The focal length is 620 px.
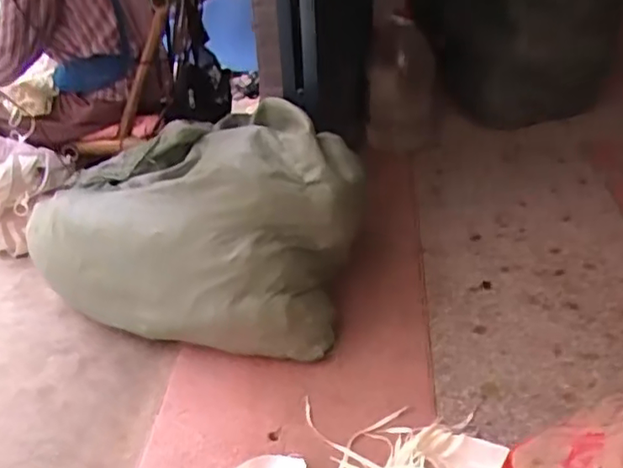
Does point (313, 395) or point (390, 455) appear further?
point (313, 395)

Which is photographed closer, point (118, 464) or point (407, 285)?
point (118, 464)

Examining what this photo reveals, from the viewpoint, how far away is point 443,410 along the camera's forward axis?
113.3 centimetres

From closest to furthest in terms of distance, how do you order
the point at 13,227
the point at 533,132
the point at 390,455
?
1. the point at 390,455
2. the point at 13,227
3. the point at 533,132

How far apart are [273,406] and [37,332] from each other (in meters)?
0.645

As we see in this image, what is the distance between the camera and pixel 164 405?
46.96 inches

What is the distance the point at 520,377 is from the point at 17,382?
1.034 metres

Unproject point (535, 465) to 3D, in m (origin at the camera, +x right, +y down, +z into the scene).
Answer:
(0.108, 0.112, 0.298)

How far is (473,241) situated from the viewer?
1596 millimetres

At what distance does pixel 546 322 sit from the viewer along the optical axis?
1323mm

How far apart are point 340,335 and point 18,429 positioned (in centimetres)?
64.1

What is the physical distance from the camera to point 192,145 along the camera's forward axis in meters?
1.366

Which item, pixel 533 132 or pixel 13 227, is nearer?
pixel 13 227

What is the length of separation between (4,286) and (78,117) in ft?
1.516

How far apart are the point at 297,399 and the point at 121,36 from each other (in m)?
0.961

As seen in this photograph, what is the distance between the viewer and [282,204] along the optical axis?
112.9cm

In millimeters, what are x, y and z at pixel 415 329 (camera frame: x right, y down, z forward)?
(221, 202, 1302)

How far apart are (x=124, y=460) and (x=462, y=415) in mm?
605

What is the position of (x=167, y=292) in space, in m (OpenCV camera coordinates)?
(-0.265, 0.108, 1.135)

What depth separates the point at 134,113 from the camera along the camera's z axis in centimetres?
154.6

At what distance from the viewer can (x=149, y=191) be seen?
45.52 inches

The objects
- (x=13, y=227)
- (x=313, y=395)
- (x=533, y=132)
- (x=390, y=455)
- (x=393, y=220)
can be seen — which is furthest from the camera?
(x=533, y=132)

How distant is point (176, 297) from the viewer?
3.703 ft
